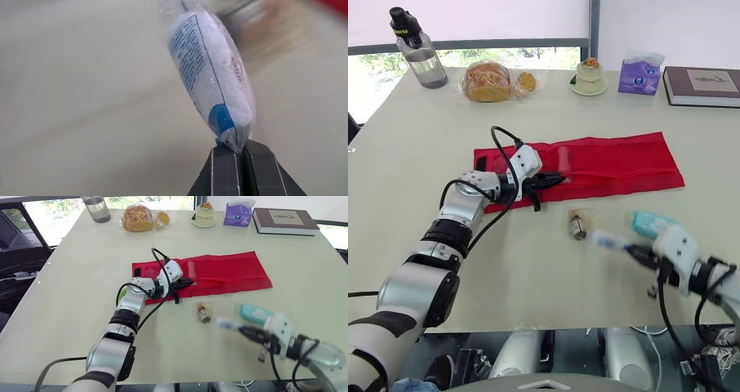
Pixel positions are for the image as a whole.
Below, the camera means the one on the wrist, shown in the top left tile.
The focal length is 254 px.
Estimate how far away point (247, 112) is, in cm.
8.6
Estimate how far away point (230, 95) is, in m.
0.088
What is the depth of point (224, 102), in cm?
8.7
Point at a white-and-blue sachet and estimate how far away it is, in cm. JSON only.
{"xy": [211, 76], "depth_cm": 9.4}
